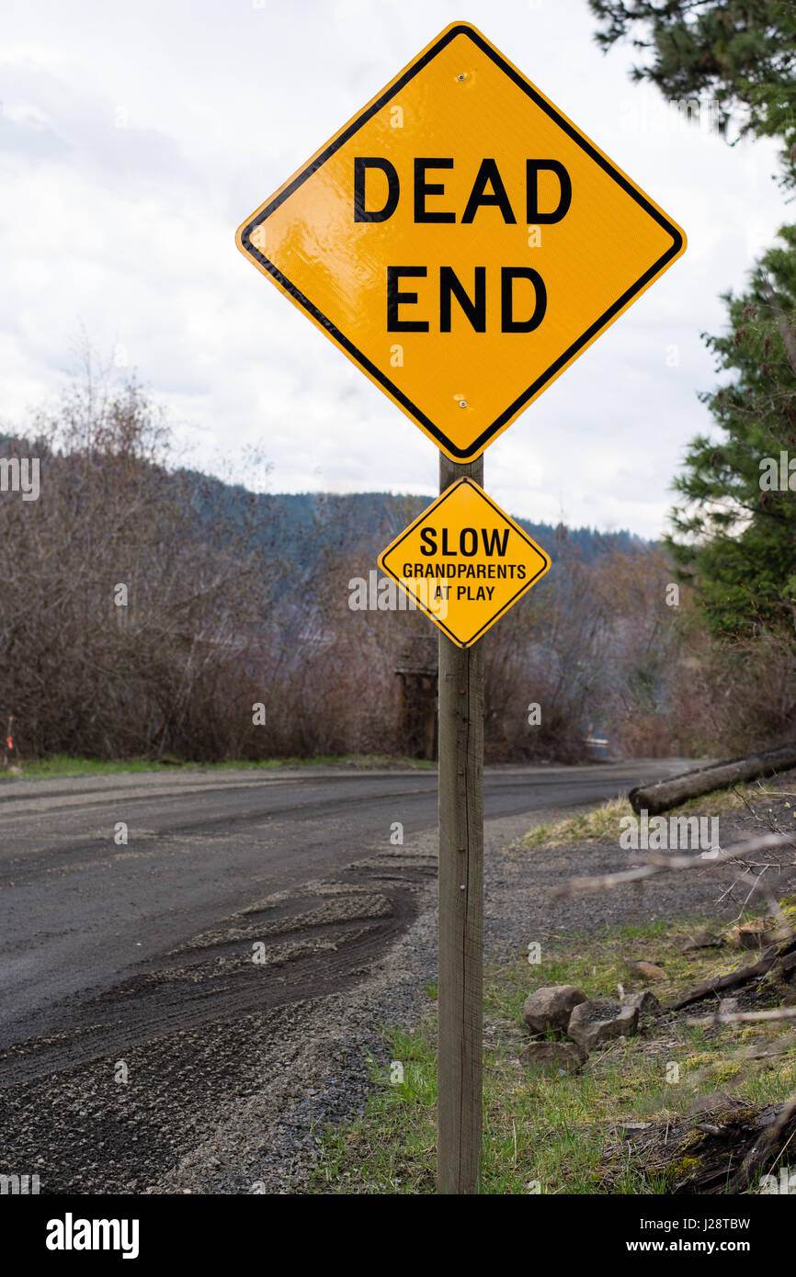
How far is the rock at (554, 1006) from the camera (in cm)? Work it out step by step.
Opposite edges: (524, 1000), (585, 1000)
True size ≈ 31.7 cm
Apparent size = 585 - 524 = 61 px
Focal length ≈ 1050 px
Depth = focal length · true size / apparent size = 1050 · 31.7 / 61 = 545.7 cm
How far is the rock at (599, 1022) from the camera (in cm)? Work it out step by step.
Opposite edges: (567, 1035), (637, 1008)
True size ≈ 37.1 cm
Apparent size = √((637 - 567)² + (1035 - 1008)²) = 75 px
Depth = focal length · true size / apparent size = 1050 · 37.1 / 75 = 519.4 cm
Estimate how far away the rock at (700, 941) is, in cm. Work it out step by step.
Opposite edges: (680, 945), (725, 938)
True size ≈ 29.0 cm
Apparent size = √((725 - 680)² + (945 - 938)²) = 46 px
Depth = focal length · true size / apparent size = 1050 · 29.0 / 46 = 662.0 cm
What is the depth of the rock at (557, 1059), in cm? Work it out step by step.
Opposite edges: (519, 1056), (586, 1060)
True size ≈ 31.2 cm
Apparent size = √((586 - 519)² + (1060 - 1056)²) = 67 px
Depth = focal length · true size / apparent size = 1050 · 31.2 / 67 = 489.0 cm
